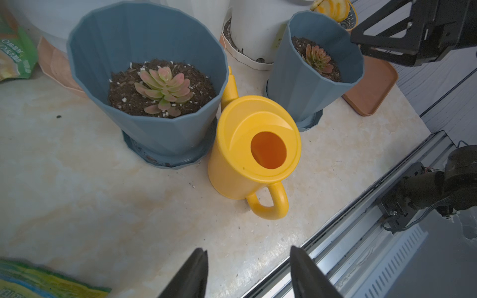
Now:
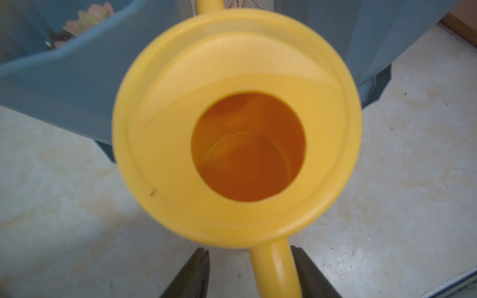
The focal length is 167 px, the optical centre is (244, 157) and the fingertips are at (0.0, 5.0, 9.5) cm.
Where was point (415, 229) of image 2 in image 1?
[321, 191]
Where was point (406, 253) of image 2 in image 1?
[318, 203]
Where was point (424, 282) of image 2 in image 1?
[326, 216]
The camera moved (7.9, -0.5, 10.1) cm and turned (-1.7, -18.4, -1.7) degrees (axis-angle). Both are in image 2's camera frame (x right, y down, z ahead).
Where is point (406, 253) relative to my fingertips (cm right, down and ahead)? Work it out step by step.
In image 1: (318, 203)
Lens distortion: small
With the camera's turn undone = (318, 203) rotated by (1.7, 18.4, 1.7) degrees = (393, 211)
Disparity in y = 211 − 253 = -42 px
Pixels from centre = 211 − 157 = 54 px
Depth = (focal length × move down − pixels from centre × move ahead) ÷ disparity = (167 × (-0.5) − 54 × 10.1) ÷ (-42) = (-83.5 − 545.4) ÷ (-42) = -628.9 ÷ (-42) = 15.0 cm
Right of the camera ≈ 14.7 cm
Down from the camera ≈ 8.0 cm
From the fingertips = (right, down, depth) − fingertips = (14.7, 8.0, 15.0) − (0.0, 5.0, 9.5) = (14.7, 3.0, 5.5) cm
Between the fingers? no
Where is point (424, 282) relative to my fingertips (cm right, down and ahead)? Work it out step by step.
In image 1: (326, 216)
Lens distortion: small
With the camera's turn undone = (326, 216) rotated by (1.7, 18.4, 1.7) degrees = (404, 229)
Disparity in y = 229 − 282 = -53 px
Pixels from centre = 229 − 157 = 72 px
Depth = (focal length × move down − pixels from centre × move ahead) ÷ disparity = (167 × (-0.5) − 72 × 10.1) ÷ (-53) = (-83.5 − 727.2) ÷ (-53) = -810.7 ÷ (-53) = 15.3 cm
Right of the camera ≈ 16.7 cm
Down from the camera ≈ 10.8 cm
From the fingertips = (right, down, depth) − fingertips = (16.7, 10.8, 15.3) − (0.0, 5.0, 9.5) = (16.7, 5.8, 5.8) cm
Between the fingers? no
